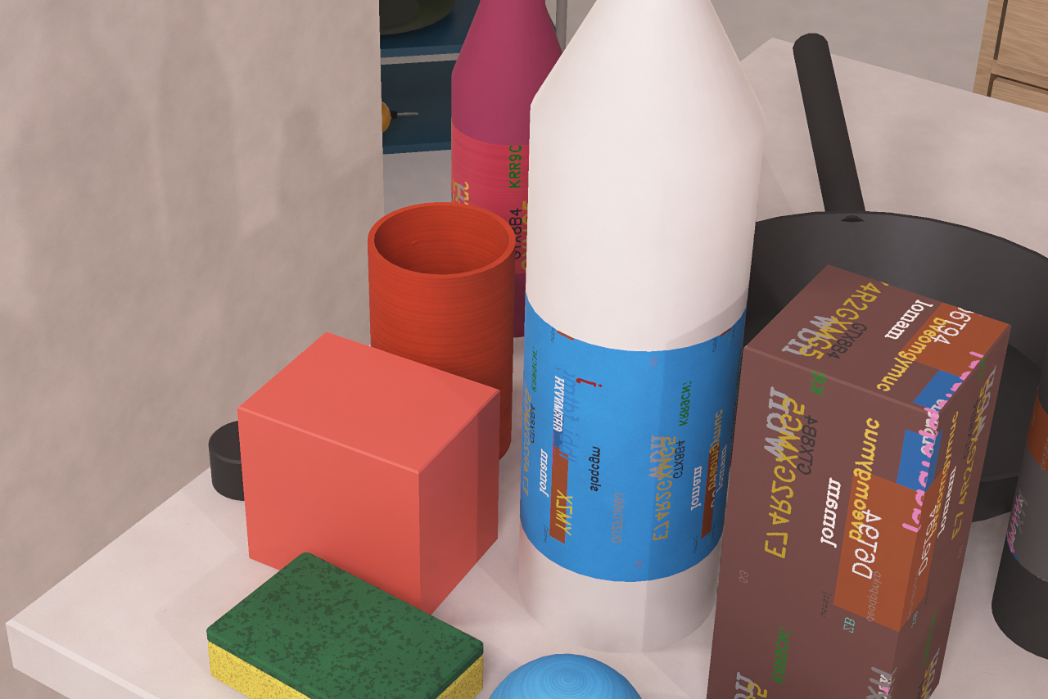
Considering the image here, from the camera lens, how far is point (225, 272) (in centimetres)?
144.8

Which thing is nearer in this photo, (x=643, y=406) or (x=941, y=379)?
(x=941, y=379)

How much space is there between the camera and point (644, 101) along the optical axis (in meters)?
0.652

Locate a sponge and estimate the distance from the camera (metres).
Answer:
(339, 642), 0.748 metres

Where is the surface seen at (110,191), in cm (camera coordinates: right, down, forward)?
(-29.1, -11.1, 130.1)

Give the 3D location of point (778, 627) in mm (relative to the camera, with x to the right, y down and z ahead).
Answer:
(98, 107, 712)

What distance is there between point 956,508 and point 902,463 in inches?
2.52

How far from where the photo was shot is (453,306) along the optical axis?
827 millimetres

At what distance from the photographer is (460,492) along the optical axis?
79.1 centimetres

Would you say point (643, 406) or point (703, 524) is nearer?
point (643, 406)

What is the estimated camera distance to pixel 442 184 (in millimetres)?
2806

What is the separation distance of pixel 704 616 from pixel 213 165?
0.714 m

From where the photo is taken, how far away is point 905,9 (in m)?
3.383

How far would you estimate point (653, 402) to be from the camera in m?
0.712

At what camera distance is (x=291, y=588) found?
2.540ft

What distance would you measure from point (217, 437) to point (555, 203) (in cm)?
25.8

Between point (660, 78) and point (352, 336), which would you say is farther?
point (352, 336)

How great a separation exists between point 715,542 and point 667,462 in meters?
0.066
